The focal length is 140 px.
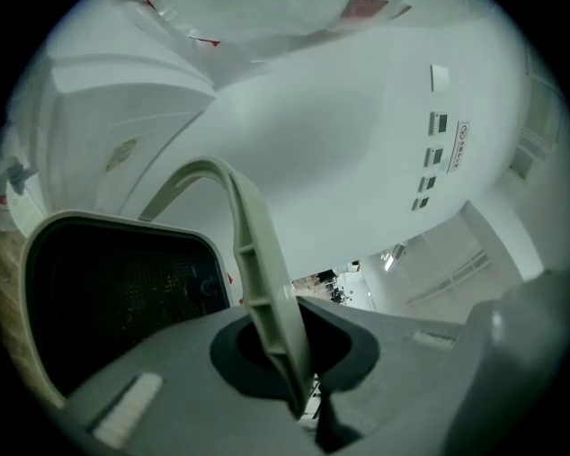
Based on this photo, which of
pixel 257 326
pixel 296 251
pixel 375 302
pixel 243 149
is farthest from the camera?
pixel 375 302

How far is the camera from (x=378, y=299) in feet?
11.971

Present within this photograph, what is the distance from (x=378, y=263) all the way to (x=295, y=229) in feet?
15.738

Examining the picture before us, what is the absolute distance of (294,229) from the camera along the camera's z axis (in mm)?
526

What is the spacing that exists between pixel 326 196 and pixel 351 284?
15.388 ft

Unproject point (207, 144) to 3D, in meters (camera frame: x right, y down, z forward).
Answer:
(-0.184, -0.197, 0.265)

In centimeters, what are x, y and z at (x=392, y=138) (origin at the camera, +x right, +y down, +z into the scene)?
(30.6, -25.6, 28.4)

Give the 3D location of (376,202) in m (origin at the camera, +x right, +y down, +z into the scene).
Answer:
(0.353, -0.098, 0.462)

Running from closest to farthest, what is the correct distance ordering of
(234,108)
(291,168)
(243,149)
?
1. (234,108)
2. (243,149)
3. (291,168)

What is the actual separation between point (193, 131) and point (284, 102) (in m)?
0.212

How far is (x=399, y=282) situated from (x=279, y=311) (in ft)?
16.896

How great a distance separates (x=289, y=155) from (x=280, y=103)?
4.75 inches

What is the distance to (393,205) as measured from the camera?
0.481 metres

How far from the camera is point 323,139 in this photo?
0.292m

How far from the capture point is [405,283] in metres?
3.161

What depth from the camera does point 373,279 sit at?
3912 millimetres

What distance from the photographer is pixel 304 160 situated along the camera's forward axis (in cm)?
32.8

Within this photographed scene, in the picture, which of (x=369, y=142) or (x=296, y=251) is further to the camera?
(x=296, y=251)

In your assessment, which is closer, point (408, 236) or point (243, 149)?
point (243, 149)

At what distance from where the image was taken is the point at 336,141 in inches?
11.64

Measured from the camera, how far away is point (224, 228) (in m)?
0.475

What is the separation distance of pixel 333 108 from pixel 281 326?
1.258 feet

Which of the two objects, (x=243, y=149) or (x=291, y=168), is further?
(x=291, y=168)
